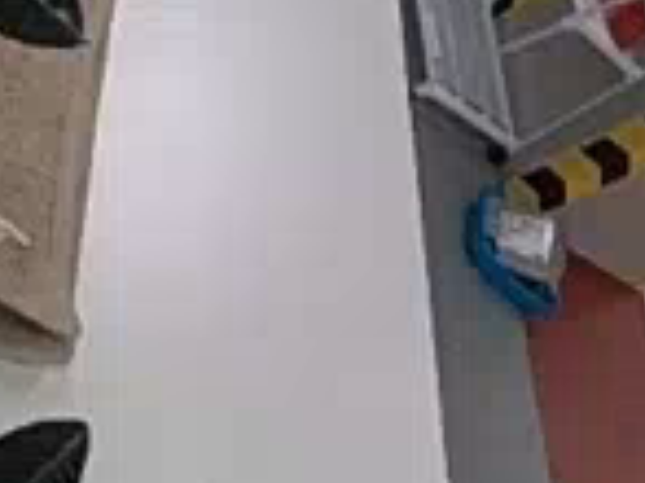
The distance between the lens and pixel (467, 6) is 265 cm.
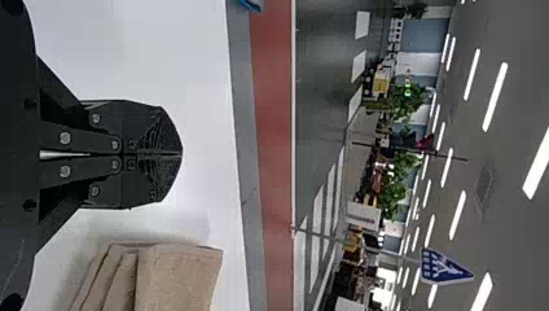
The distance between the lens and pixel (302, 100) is 337 cm.
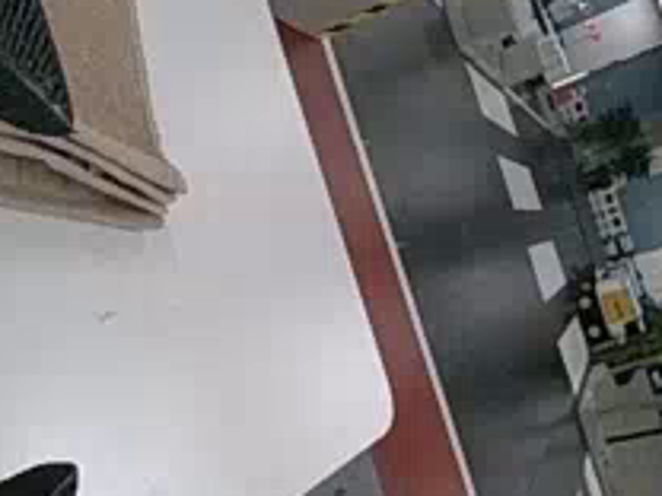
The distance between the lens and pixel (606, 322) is 850 cm.
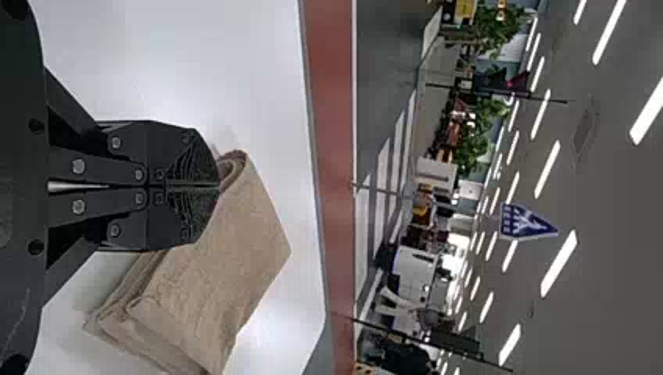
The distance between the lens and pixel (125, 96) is 26 cm.
